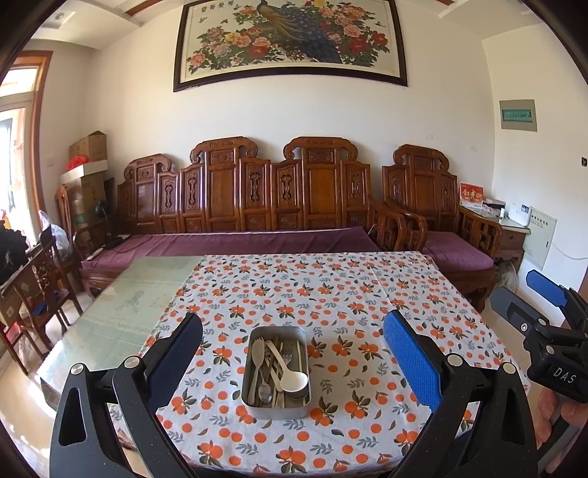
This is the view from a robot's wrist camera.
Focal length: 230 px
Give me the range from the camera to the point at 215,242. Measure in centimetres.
138.1 centimetres from the camera.
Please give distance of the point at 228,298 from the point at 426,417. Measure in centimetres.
About 62.7 centimetres apart.
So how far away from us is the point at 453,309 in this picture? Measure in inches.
Roughly 22.5 inches.
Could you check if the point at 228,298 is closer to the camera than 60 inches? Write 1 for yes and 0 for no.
1
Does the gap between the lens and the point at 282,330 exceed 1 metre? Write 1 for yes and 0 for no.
0
